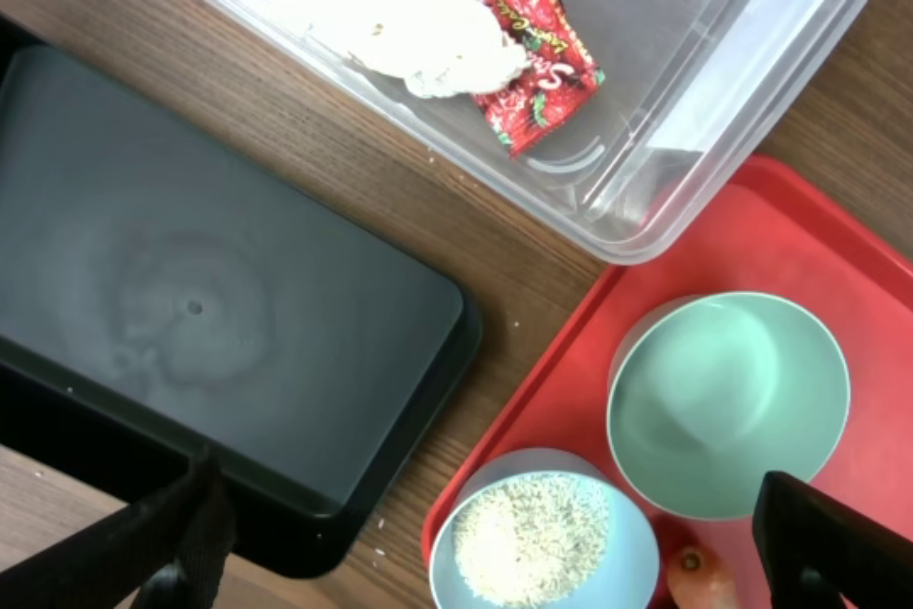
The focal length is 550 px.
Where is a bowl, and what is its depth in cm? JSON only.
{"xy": [731, 373], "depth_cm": 30.9}
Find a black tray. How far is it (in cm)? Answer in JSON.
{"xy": [185, 315], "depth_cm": 29.3}
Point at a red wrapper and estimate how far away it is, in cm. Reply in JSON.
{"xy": [553, 87], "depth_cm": 25.0}
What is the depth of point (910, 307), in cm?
30.5
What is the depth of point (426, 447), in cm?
31.7
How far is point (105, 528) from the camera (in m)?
0.070
